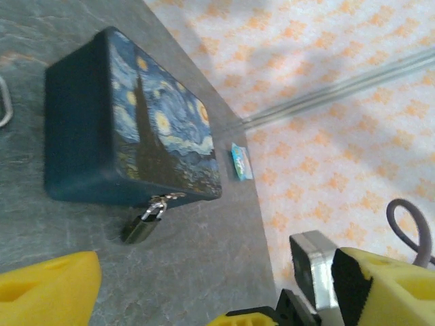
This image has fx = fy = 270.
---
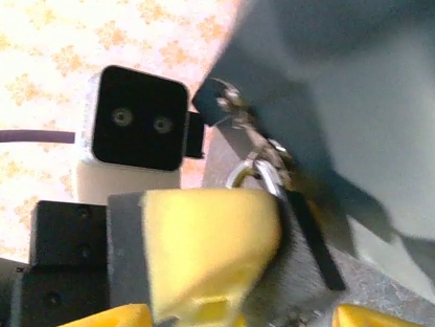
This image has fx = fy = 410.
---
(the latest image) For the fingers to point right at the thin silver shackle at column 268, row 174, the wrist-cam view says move up.
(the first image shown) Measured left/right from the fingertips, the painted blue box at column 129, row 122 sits 6.5 cm to the left.
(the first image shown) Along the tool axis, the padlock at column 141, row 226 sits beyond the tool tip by 12.9 cm.
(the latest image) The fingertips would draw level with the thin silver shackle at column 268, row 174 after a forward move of 3.1 cm.
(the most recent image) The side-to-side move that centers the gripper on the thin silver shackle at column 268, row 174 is 0.7 cm to the right.
